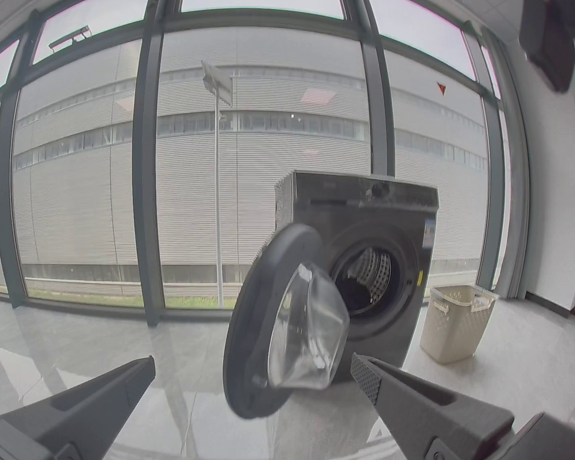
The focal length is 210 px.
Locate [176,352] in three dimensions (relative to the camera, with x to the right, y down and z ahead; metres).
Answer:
(-0.546, 0.624, 0.856)

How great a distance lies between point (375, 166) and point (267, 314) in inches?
52.08

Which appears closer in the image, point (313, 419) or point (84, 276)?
point (313, 419)

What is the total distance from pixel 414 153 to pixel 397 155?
16.7 cm

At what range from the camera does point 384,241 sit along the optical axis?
719 millimetres

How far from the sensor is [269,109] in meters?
1.21

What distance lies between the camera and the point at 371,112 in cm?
131.7

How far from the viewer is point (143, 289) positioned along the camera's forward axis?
1.01m

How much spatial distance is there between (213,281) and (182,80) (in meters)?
1.31

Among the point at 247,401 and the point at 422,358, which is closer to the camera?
the point at 247,401

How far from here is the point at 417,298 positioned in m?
0.78

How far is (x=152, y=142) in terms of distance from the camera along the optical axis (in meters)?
1.04

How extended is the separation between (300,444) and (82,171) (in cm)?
184.9

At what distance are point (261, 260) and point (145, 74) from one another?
133.8 centimetres

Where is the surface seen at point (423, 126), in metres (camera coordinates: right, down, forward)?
(1.021, -0.770, 1.387)

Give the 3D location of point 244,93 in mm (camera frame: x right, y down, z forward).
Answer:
(-232, -841, 1161)

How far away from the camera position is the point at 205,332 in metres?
1.08

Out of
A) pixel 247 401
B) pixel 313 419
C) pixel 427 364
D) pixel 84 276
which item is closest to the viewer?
pixel 247 401

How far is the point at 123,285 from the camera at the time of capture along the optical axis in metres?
1.11

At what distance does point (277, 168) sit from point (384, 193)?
72.7 centimetres

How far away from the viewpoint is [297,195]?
0.62m

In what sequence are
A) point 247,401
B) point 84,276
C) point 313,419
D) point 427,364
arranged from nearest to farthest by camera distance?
point 247,401 < point 313,419 < point 427,364 < point 84,276

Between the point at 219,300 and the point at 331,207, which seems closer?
the point at 331,207
